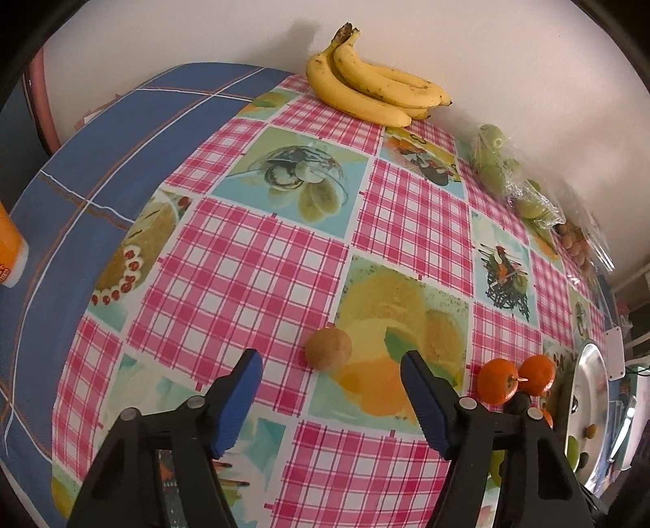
**gripper aperture needed for the small round brown kiwi-like fruit at <328, 347>? Use metres.**
About 0.026 meters

**Could you work out the distance between the green fruit at <497, 455> and the small round brown kiwi-like fruit at <328, 347>? Use metres.**
About 0.168 meters

